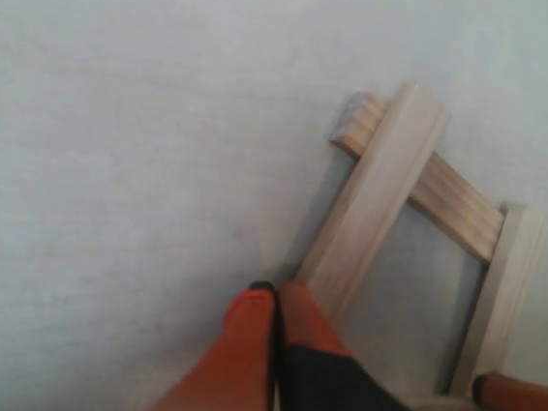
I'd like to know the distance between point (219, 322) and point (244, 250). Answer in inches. About 0.8 inches.
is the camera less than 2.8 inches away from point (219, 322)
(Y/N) N.
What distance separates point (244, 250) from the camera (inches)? About 5.1 inches.
